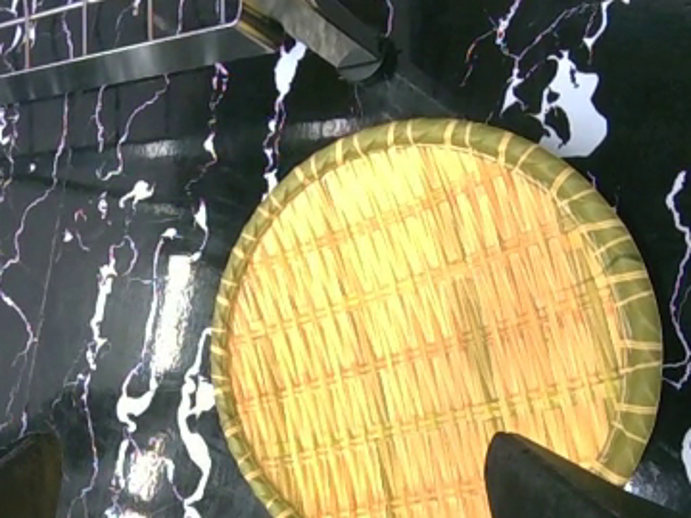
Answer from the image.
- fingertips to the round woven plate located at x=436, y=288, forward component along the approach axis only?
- It's 4.9 in.
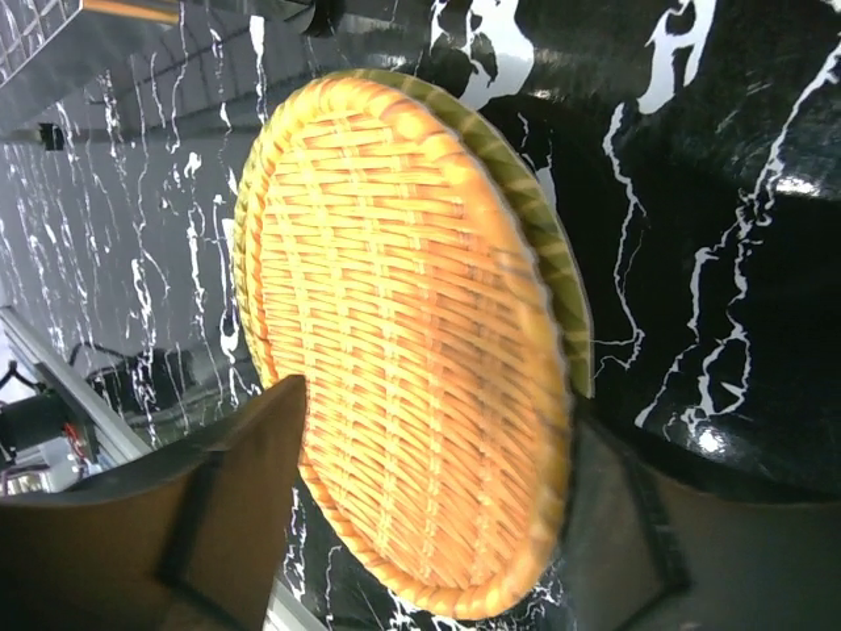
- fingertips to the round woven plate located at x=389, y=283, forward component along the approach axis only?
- It's 1.4 in.
